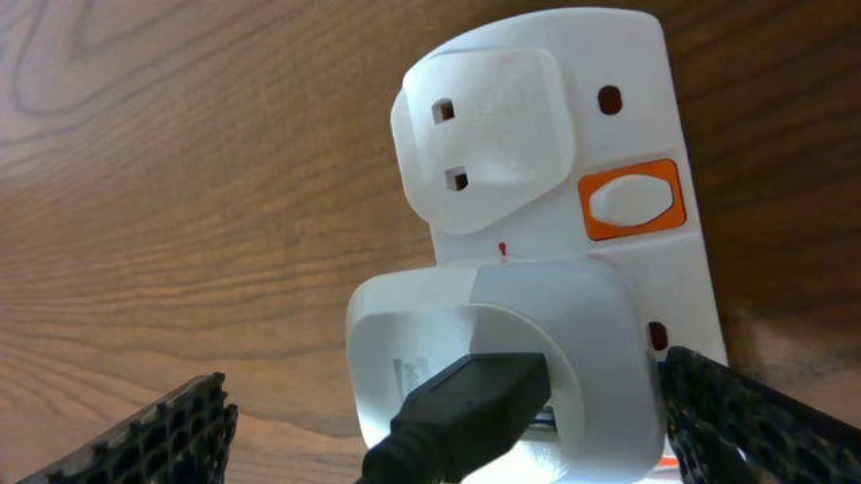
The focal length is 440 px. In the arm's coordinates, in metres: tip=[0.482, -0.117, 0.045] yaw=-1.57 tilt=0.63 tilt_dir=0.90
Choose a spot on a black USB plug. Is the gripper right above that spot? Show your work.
Black USB plug: pixel (471, 409)
Where the gripper would land: (425, 399)
Offset right in the image ~ 0.023 m
Offset up in the image ~ 0.015 m, after correcting for the viewing angle (in raw pixels, the point is below the landing spot)
Image right, in the arm's axes = (cos(yaw), sin(yaw)) = (cos(-1.57), sin(-1.57)) = (0.001, -1.000)
Image up, in the arm's axes = (-sin(yaw), cos(yaw)) = (1.000, 0.001)
Move = offset right * image right + offset up * image up = 0.023 * (0.001, -1.000) + 0.015 * (1.000, 0.001) = (0.015, -0.023) m
New position = tip + move = (0.482, -0.117) + (0.015, -0.023) = (0.497, -0.140) m
Length of the move = sqrt(0.015**2 + (-0.023)**2) = 0.027 m
Lined up (within 0.02 m)? 0.027 >= 0.02, so no
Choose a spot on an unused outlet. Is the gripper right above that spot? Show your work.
Unused outlet: pixel (491, 128)
Where the gripper would land: (425, 399)
Offset right in the image ~ 0.006 m
Offset up in the image ~ 0.061 m
Image right, in the arm's axes = (cos(yaw), sin(yaw)) = (cos(-1.57), sin(-1.57)) = (0.001, -1.000)
Image up, in the arm's axes = (-sin(yaw), cos(yaw)) = (1.000, 0.001)
Move = offset right * image right + offset up * image up = 0.006 * (0.001, -1.000) + 0.061 * (1.000, 0.001) = (0.061, -0.006) m
New position = tip + move = (0.482, -0.117) + (0.061, -0.006) = (0.543, -0.123) m
Length of the move = sqrt(0.061**2 + (-0.006)**2) = 0.061 m
Lined up (within 0.02 m)? 0.061 >= 0.02, so no
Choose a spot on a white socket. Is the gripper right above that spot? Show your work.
White socket: pixel (592, 162)
Where the gripper would land: (425, 399)
Offset right in the image ~ 0.029 m
Offset up in the image ~ 0.052 m
Image right, in the arm's axes = (cos(yaw), sin(yaw)) = (cos(-1.57), sin(-1.57)) = (0.001, -1.000)
Image up, in the arm's axes = (-sin(yaw), cos(yaw)) = (1.000, 0.001)
Move = offset right * image right + offset up * image up = 0.029 * (0.001, -1.000) + 0.052 * (1.000, 0.001) = (0.052, -0.029) m
New position = tip + move = (0.482, -0.117) + (0.052, -0.029) = (0.534, -0.146) m
Length of the move = sqrt(0.052**2 + (-0.029)**2) = 0.060 m
Lined up (within 0.02 m)? 0.060 >= 0.02, so no
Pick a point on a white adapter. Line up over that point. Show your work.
White adapter: pixel (592, 323)
Where the gripper would land: (425, 399)
Offset right in the image ~ 0.034 m
Offset up in the image ~ 0.021 m
Image right, in the arm's axes = (cos(yaw), sin(yaw)) = (cos(-1.57), sin(-1.57)) = (0.001, -1.000)
Image up, in the arm's axes = (-sin(yaw), cos(yaw)) = (1.000, 0.001)
Move = offset right * image right + offset up * image up = 0.034 * (0.001, -1.000) + 0.021 * (1.000, 0.001) = (0.021, -0.034) m
New position = tip + move = (0.482, -0.117) + (0.021, -0.034) = (0.503, -0.151) m
Length of the move = sqrt(0.021**2 + (-0.034)**2) = 0.040 m
Lined up before the move (within 0.02 m)? 0.040 >= 0.02, so no
